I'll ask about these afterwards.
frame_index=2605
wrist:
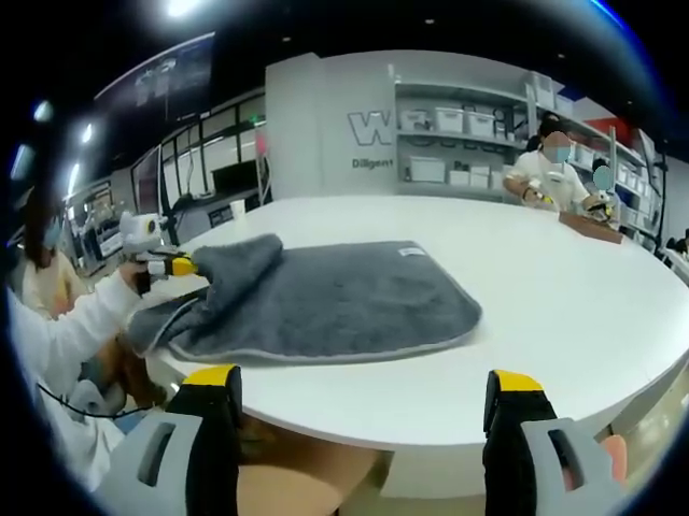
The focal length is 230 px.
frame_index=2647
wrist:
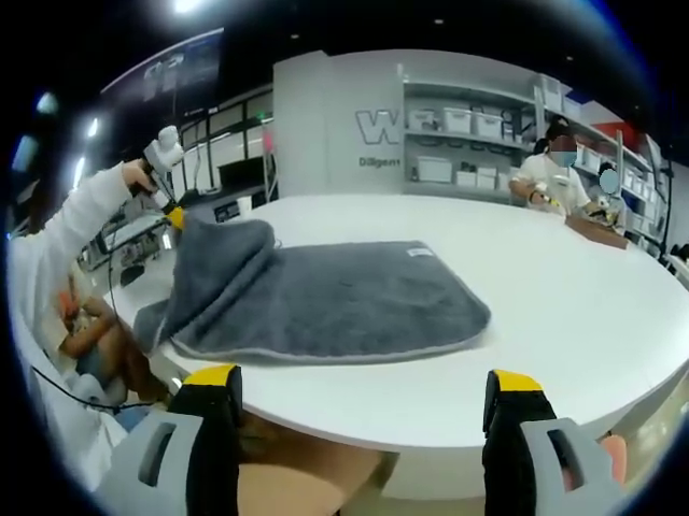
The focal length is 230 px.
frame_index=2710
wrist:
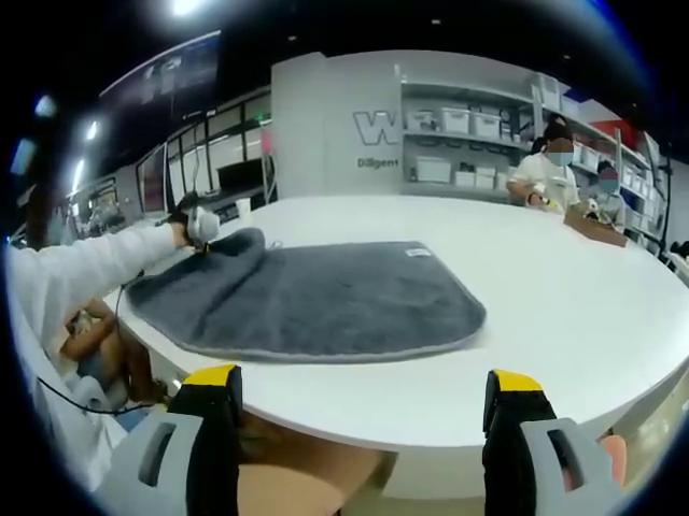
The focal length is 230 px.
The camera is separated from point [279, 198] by 2.9m.
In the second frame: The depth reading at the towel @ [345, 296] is 0.3m.
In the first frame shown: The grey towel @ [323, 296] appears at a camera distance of 0.3m.
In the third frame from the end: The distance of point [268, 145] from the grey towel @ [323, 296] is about 3.0m.
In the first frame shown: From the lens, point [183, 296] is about 0.3m away.
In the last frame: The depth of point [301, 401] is 0.2m.
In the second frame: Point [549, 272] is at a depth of 0.4m.
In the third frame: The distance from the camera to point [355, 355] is 0.2m.
